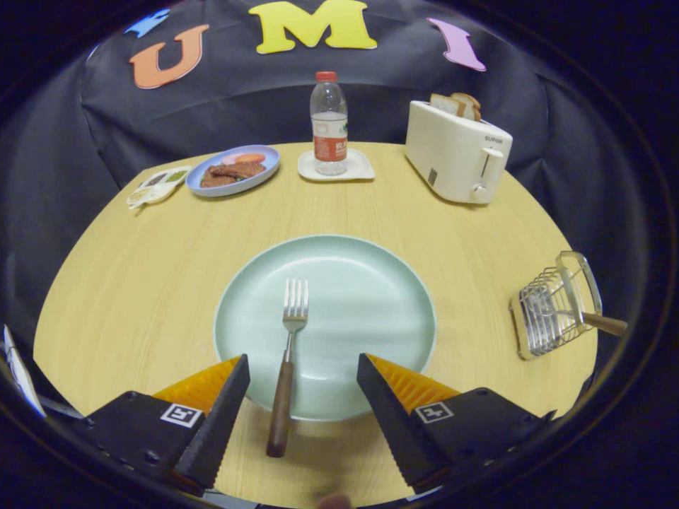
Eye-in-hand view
Can you tell me which is farther away, the spot at (x=281, y=247) or the fork at (x=287, y=361)?
[A] the fork at (x=287, y=361) [B] the spot at (x=281, y=247)
Answer:
[B]
How far back from the spot at (x=228, y=390) is the spot at (x=155, y=249) along the optical axis?
[A] 30 cm [B] 86 cm [C] 51 cm [D] 18 cm
Answer:
[D]
The plate at (x=368, y=296) closer than 30 cm to the lens?
[A] No [B] Yes
Answer:
[B]
What depth would a depth sensor at the camera report for the spot at (x=426, y=407)?
[A] 4 cm [B] 12 cm [C] 7 cm
Answer:
[C]
